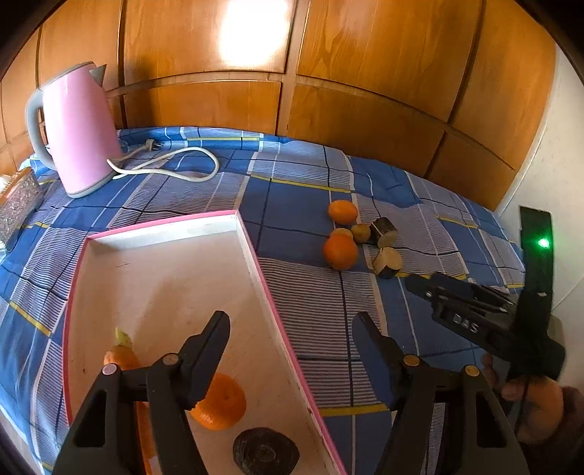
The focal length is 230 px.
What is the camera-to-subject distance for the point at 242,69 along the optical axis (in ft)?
1.036

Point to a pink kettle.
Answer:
(78, 128)

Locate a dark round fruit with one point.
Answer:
(266, 451)

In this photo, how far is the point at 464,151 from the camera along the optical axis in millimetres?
409

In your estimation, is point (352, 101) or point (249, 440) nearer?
point (249, 440)

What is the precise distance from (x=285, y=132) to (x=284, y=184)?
0.176m

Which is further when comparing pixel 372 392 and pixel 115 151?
pixel 115 151

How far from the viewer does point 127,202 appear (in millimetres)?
262

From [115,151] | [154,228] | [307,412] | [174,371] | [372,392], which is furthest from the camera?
[115,151]

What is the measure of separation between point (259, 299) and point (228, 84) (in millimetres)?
411

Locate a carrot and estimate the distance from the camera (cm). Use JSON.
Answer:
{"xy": [122, 358], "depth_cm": 11.4}

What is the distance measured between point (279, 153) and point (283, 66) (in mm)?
183

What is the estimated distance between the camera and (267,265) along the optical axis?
0.763ft

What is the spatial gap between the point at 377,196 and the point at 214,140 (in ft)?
1.137

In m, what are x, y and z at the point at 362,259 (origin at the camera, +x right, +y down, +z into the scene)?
(0.090, 0.006, 0.267)

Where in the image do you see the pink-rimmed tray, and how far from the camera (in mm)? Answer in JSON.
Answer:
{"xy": [248, 250], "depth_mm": 207}

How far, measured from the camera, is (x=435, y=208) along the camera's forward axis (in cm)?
38.3

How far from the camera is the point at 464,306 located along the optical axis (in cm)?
12.3

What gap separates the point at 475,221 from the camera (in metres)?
0.398

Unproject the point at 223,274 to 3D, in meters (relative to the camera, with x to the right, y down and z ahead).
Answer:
(-0.064, 0.020, 0.212)

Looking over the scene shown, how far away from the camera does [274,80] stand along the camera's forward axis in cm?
34.2
